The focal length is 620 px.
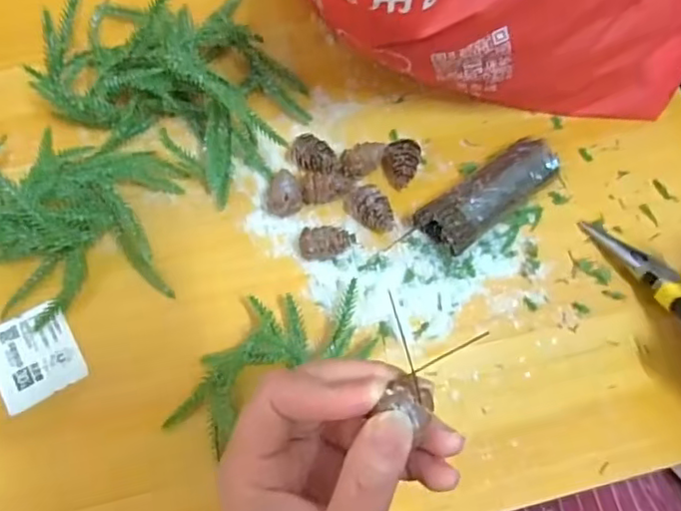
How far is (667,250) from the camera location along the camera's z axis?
16.85 inches

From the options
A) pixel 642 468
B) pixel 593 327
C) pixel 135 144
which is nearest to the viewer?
pixel 642 468

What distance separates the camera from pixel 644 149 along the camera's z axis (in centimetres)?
45.7

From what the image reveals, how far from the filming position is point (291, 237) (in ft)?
1.362

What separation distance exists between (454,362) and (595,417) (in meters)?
0.088

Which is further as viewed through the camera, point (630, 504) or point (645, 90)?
point (645, 90)

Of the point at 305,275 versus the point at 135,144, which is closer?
the point at 305,275

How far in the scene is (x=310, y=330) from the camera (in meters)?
0.382

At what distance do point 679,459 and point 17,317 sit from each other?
15.88 inches

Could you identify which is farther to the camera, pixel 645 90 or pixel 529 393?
pixel 645 90

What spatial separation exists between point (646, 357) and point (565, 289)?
63 mm

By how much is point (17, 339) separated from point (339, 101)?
0.909 feet

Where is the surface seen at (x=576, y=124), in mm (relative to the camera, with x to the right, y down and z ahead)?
(180, -100, 469)

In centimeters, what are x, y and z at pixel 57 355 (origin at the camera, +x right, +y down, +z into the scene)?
(-17.2, 6.1, 37.5)

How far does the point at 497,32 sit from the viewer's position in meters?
0.380

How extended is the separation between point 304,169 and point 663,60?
27.8 cm

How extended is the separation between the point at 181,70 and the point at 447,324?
238mm

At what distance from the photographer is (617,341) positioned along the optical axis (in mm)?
386

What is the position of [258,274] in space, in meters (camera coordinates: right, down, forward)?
(-0.054, 0.013, 0.402)

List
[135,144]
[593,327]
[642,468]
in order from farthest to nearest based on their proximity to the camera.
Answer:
1. [135,144]
2. [593,327]
3. [642,468]

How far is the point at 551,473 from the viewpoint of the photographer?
35.0cm

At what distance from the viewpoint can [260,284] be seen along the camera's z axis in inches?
15.73

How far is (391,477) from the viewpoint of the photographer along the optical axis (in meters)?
0.200
